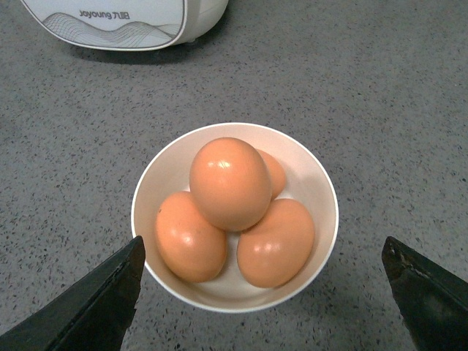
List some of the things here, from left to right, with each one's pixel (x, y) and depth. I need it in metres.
- white kitchen appliance: [110, 25]; 0.258 m
- brown egg: [195, 250]; 0.157 m
- brown egg: [230, 183]; 0.137 m
- brown egg: [271, 252]; 0.153 m
- brown egg: [276, 171]; 0.185 m
- white bowl: [308, 182]; 0.182 m

